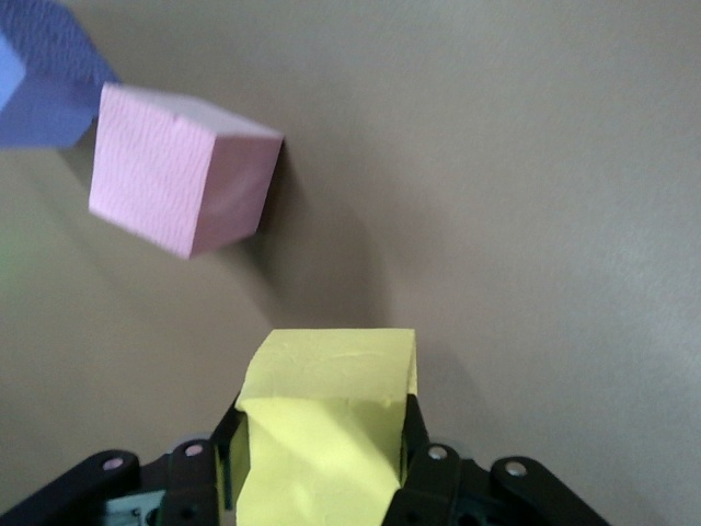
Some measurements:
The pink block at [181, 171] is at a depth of 7.2 inches.
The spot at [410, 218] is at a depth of 8.8 inches.
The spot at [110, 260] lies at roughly 11.5 inches from the camera.
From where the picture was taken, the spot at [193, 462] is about 4.3 inches away.
